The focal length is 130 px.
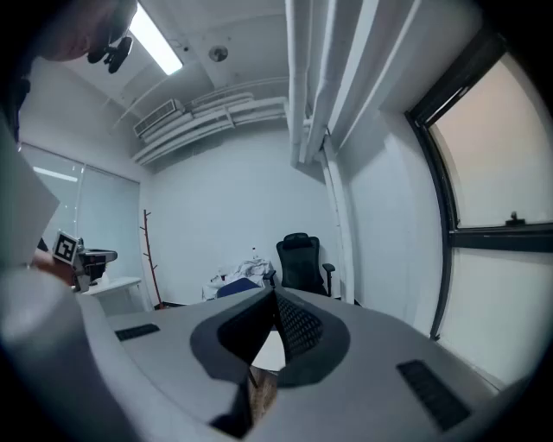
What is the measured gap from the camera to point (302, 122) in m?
0.942

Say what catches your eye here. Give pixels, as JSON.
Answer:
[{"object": "cushion", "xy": [270, 349]}]

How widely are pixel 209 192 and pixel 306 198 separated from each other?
138.1 cm

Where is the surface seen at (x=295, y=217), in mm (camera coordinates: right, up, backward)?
(250, 66, -1666)

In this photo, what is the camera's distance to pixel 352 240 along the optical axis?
55.64 inches

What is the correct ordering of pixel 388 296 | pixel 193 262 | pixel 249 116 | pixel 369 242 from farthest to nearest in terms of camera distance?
pixel 193 262
pixel 249 116
pixel 369 242
pixel 388 296

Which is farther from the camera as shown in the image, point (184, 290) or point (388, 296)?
point (184, 290)

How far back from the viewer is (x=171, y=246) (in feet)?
5.850

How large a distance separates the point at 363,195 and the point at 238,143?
1.848 m

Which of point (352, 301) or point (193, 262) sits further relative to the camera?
point (193, 262)

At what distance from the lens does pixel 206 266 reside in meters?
1.719

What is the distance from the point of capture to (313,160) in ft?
5.426

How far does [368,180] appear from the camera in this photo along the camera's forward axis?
96.5 cm

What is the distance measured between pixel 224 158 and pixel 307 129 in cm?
125.0

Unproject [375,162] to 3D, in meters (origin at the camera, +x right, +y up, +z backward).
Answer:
(0.767, 0.469, -0.823)

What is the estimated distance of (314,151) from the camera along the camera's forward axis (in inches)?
54.00

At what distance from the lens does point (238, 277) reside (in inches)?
42.78

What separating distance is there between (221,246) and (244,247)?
0.339 meters
